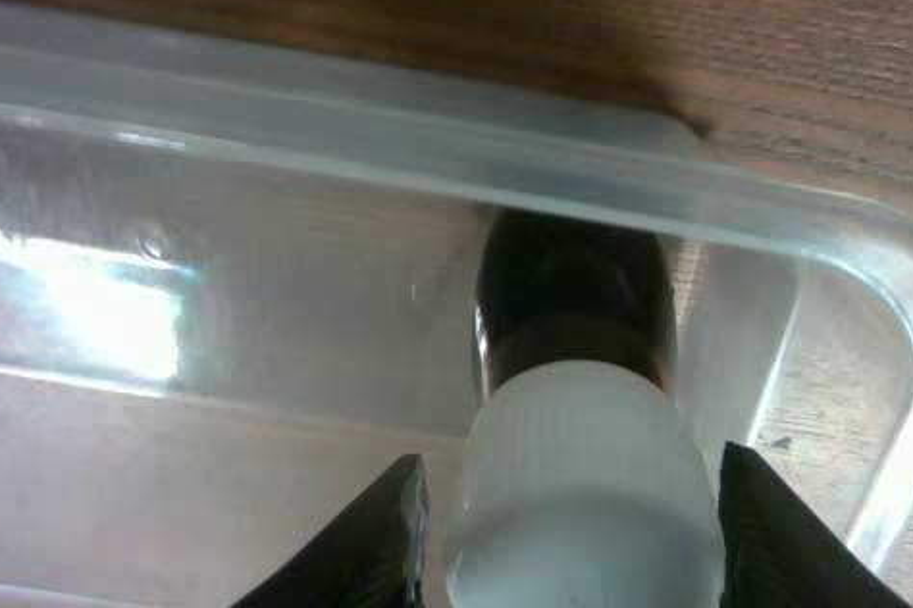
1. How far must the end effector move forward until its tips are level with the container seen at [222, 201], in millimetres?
91 mm
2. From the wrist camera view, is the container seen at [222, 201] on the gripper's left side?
Yes
